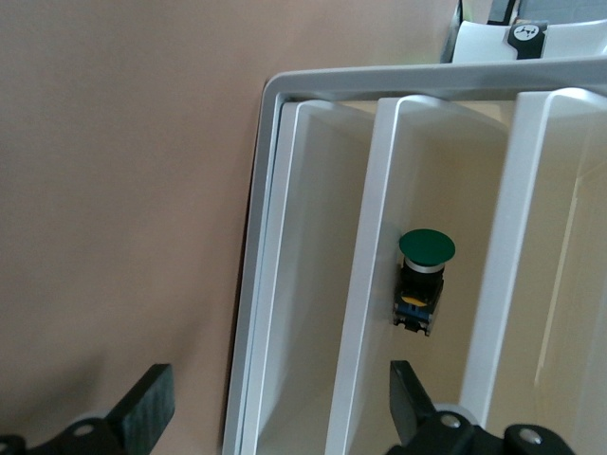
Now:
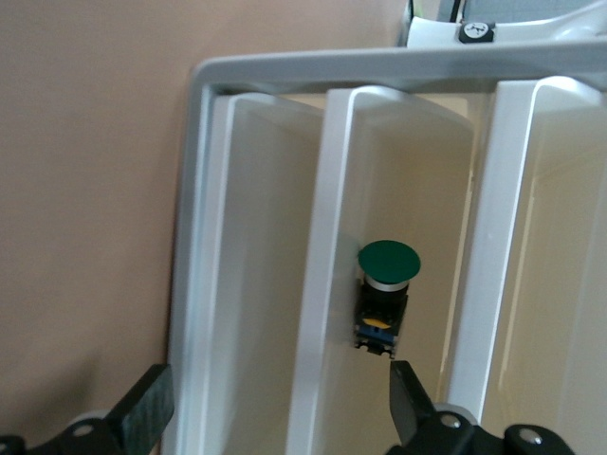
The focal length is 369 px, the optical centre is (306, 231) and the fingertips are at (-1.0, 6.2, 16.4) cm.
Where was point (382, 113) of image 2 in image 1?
[425, 117]
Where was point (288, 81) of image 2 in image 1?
[345, 90]
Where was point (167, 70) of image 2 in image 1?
[248, 83]
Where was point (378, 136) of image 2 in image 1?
[422, 137]
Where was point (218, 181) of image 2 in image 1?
[284, 176]
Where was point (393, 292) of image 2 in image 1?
[429, 274]
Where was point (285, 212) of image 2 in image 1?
[336, 206]
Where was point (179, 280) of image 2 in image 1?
[248, 262]
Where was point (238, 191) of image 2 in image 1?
[299, 185]
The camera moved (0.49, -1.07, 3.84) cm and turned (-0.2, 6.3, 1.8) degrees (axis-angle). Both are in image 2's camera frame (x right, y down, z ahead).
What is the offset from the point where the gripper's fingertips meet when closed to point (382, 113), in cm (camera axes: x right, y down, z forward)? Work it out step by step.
In image 1: (425, 117)
Lens distortion: small
Without the rotation = (425, 117) rotated by (0.2, -6.3, -1.8) degrees = (378, 116)
Disparity in x = 378 - 382 = -4 px, too small to triangulate
Depth ~ 17.6 cm
Right of the camera = (x - centre x) * depth / focal length = (382 - 306) * 17.6 / 369 = 3.6 cm
Down from the camera = (y - centre y) * depth / focal length = (113 - 231) * 17.6 / 369 = -5.6 cm
Offset = (right, down, depth) - fingertips = (3.6, -5.6, 17.6) - (-1.0, 6.2, 16.4) = (4.6, -11.8, 1.2) cm
Between the fingers? no
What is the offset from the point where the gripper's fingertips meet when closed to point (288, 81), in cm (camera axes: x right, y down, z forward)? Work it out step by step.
In image 1: (345, 90)
Lens distortion: small
Without the rotation = (345, 90) rotated by (0.2, -6.3, -1.8) degrees = (300, 89)
Disparity in x = 300 - 288 = 12 px
Pixels from centre = 300 - 306 = -6 px
Depth = (focal length * move right - pixels from centre * move ahead) / disparity = (369 * 0.49 - (-6) * 3.84) / 12 = (180.81 - (-23.04)) / 12 = 203.85 / 12 = 17.0 cm
Right of the camera = (x - centre x) * depth / focal length = (288 - 306) * 17.0 / 369 = -0.8 cm
Down from the camera = (y - centre y) * depth / focal length = (81 - 231) * 17.0 / 369 = -6.9 cm
Offset = (right, down, depth) - fingertips = (-0.8, -6.9, 17.0) - (-1.0, 6.2, 16.4) = (0.2, -13.1, 0.6) cm
Between the fingers? no
